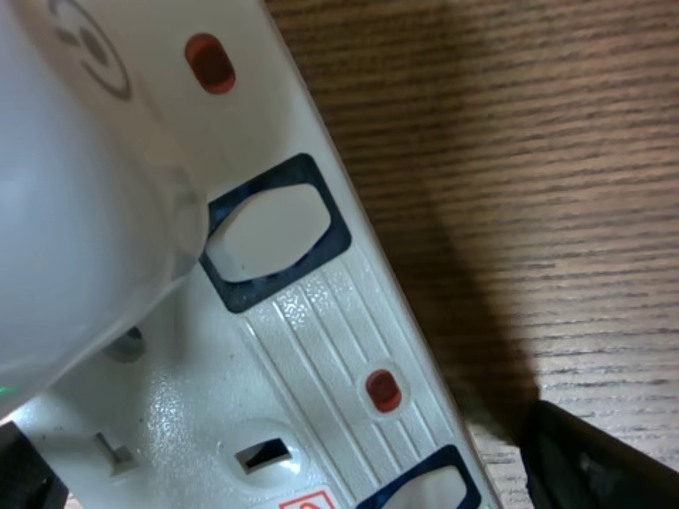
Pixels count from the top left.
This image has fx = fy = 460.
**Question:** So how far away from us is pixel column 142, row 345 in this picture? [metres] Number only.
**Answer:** 0.066

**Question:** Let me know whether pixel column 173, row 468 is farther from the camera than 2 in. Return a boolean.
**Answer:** True

